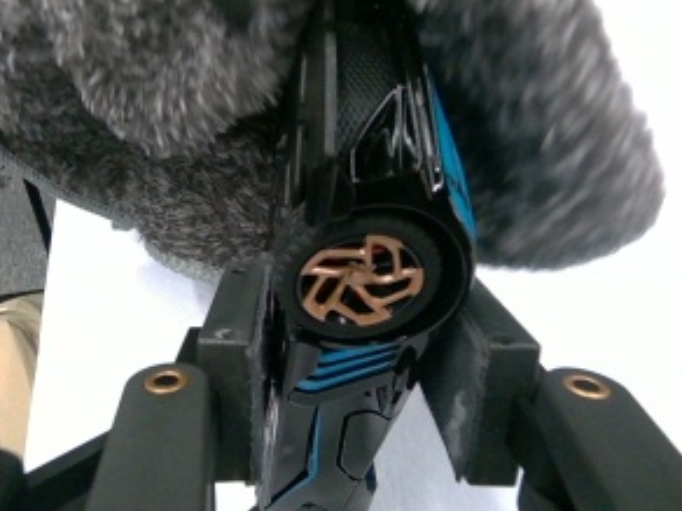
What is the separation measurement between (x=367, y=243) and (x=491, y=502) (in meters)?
0.143

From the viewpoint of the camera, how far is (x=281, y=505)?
10.4 centimetres

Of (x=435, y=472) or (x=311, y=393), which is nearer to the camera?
(x=311, y=393)

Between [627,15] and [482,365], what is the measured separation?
0.424 m

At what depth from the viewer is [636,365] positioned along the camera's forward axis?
21.5 cm

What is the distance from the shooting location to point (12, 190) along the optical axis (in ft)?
3.804

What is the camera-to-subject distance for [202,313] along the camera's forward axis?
212mm

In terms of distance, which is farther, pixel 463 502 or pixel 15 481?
pixel 463 502

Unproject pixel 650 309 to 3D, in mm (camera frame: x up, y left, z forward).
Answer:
(-23, -134, 233)

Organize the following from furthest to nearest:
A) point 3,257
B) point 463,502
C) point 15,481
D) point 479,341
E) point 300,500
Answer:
point 3,257 → point 463,502 → point 300,500 → point 479,341 → point 15,481

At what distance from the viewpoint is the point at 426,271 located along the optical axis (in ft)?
0.248

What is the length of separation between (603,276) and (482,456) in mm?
193

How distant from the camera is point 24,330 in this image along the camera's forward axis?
29.9cm

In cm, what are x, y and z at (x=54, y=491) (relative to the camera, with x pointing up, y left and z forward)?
(-2.9, 3.5, 5.9)

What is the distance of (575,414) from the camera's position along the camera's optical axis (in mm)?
65

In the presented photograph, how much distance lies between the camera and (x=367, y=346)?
8.1 centimetres

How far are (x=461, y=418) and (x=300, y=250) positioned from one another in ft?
0.119
